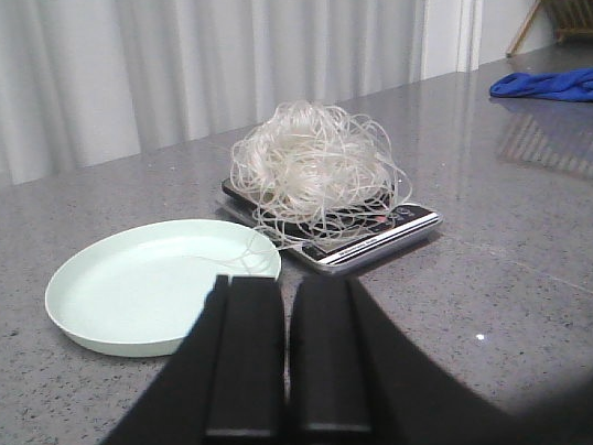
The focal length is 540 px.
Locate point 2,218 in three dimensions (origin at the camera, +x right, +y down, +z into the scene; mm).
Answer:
(-326, -5, 601)

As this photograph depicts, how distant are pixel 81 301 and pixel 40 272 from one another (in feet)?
0.276

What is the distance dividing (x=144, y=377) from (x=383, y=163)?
0.303 metres

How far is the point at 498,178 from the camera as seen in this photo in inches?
25.03

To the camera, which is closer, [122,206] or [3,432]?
[3,432]

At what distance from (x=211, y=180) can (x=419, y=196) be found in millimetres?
258

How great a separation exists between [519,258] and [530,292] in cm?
5.3

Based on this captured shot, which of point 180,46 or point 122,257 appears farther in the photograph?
point 180,46

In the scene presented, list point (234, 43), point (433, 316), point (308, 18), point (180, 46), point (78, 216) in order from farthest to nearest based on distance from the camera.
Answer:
point (308, 18), point (234, 43), point (180, 46), point (78, 216), point (433, 316)

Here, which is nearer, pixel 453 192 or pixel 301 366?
pixel 301 366

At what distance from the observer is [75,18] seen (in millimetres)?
690

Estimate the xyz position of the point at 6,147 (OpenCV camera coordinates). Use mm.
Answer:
(-371, -97, 685)

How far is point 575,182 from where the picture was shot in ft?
2.017

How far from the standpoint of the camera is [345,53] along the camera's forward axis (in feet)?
3.354

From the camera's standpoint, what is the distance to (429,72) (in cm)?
117.7

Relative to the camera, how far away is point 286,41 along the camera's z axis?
92.7 centimetres

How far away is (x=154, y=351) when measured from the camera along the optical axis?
0.366m

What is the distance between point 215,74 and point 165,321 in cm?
55.1

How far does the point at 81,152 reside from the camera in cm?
76.7

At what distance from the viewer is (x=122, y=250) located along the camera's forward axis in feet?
1.623

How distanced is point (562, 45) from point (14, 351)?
147.2 centimetres

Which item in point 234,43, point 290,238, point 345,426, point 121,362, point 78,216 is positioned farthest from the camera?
point 234,43

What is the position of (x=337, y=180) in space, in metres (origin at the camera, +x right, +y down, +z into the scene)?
(0.036, -0.038, 0.476)
